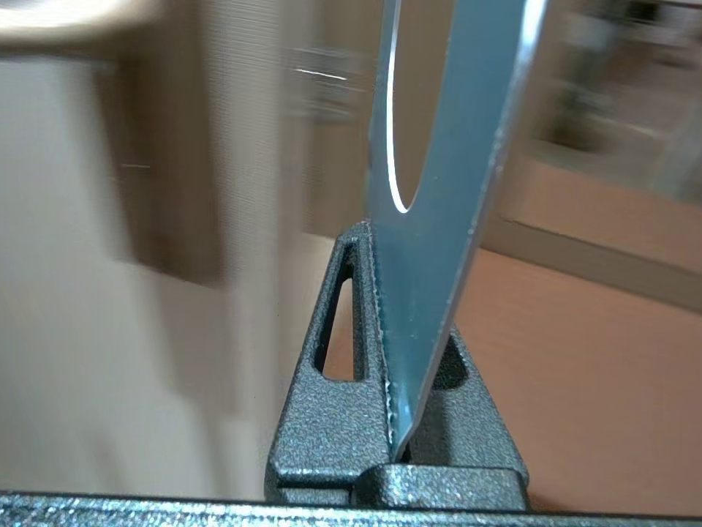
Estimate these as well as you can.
Input: Report the depth value at the spot at pixel <115, 352>. Reply in plain English.
Output: It's about 14.6 inches away.
Input: Report the depth value at the spot at pixel <50, 469>. Reply in plain English.
Output: It's about 24.7 inches away.
Input: Report the depth value at the spot at pixel <240, 178>. Reply in plain English.
Output: It's about 9.0 inches away.
Input: Report the depth value at the spot at pixel <555, 386>. Reply in plain English.
Output: It's about 26.1 inches away.
Input: Report the depth value at the spot at pixel <199, 43>. Reply in plain English.
Output: It's about 7.2 inches away.
Input: Report the depth value at the spot at pixel <74, 457>. Reply in plain English.
Output: It's about 22.3 inches away.
